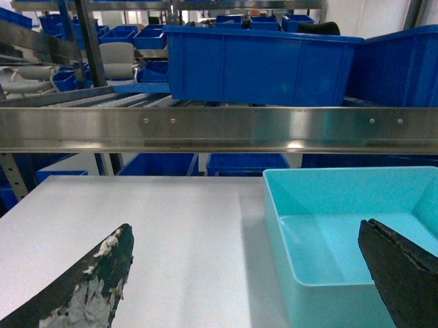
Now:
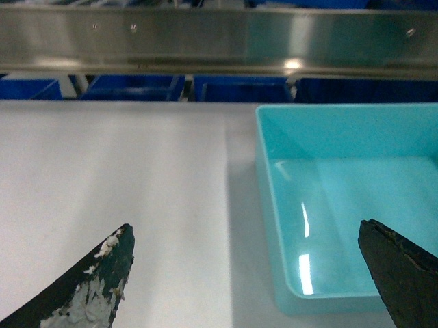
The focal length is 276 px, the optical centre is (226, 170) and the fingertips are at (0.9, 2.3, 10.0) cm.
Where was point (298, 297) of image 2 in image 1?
[304, 287]
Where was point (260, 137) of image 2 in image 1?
[268, 192]
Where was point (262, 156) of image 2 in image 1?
[271, 208]
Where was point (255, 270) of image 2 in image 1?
[270, 298]
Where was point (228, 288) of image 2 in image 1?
[246, 311]
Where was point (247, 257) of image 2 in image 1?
[262, 287]
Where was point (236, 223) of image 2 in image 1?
[251, 263]
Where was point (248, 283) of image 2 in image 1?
[264, 308]
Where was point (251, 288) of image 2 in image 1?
[267, 311]
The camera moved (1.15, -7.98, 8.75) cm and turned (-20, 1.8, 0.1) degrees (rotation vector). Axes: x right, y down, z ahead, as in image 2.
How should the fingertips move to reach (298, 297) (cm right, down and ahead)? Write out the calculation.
Same point in image 1: (304, 287)
Lens distortion: small
Corrected for the turn = (304, 287) rotated by (20, -1.8, -0.1) degrees = (289, 184)
Disparity in y = 184 - 297 = -113 px
Pixels from centre = 184 - 170 = 14 px
Depth = (focal length * move down - pixels from centre * move ahead) / disparity = (276 * (-7.98) - 14 * 8.75) / (-113) = (-2202.48 - 122.5) / (-113) = -2324.98 / (-113) = 20.6 cm
Right of the camera ~ 5.4 cm
Down from the camera ~ 9.6 cm
From the fingertips = (right, down, depth) - fingertips = (5.4, 9.6, 20.6) - (0.9, 2.3, 10.0) = (4.5, 7.3, 10.6) cm
Would closing now pinch that exact spot? no
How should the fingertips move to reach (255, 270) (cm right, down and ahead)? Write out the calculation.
Same point in image 1: (270, 298)
Lens distortion: small
Corrected for the turn = (270, 298) rotated by (20, -1.8, -0.1) degrees = (258, 193)
Disparity in y = 193 - 270 = -77 px
Pixels from centre = 193 - 170 = 23 px
Depth = (focal length * move down - pixels from centre * move ahead) / disparity = (276 * (-7.98) - 23 * 8.75) / (-77) = (-2202.48 - 201.25) / (-77) = -2403.73 / (-77) = 31.2 cm
Right of the camera ~ 3.3 cm
Down from the camera ~ 11.5 cm
From the fingertips = (right, down, depth) - fingertips = (3.3, 11.5, 31.2) - (0.9, 2.3, 10.0) = (2.4, 9.2, 21.2) cm
Would closing now pinch that exact spot? no
